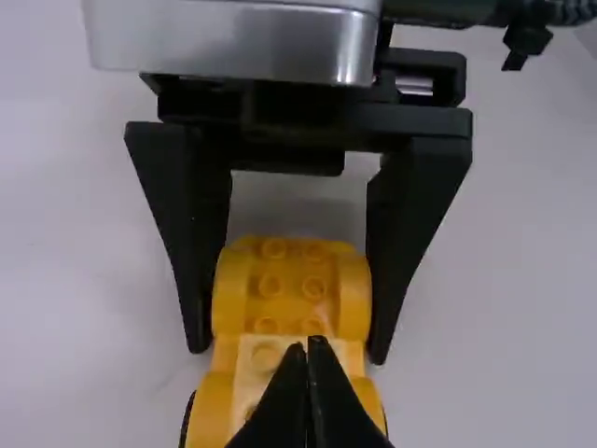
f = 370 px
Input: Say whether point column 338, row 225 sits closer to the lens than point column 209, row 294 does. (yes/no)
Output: No.
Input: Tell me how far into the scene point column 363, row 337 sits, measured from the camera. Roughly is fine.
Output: 0.13 metres.
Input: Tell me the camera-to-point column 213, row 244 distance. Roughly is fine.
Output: 0.14 metres.
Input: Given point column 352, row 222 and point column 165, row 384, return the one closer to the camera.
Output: Point column 165, row 384.
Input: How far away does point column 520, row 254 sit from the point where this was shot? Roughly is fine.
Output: 0.18 metres.
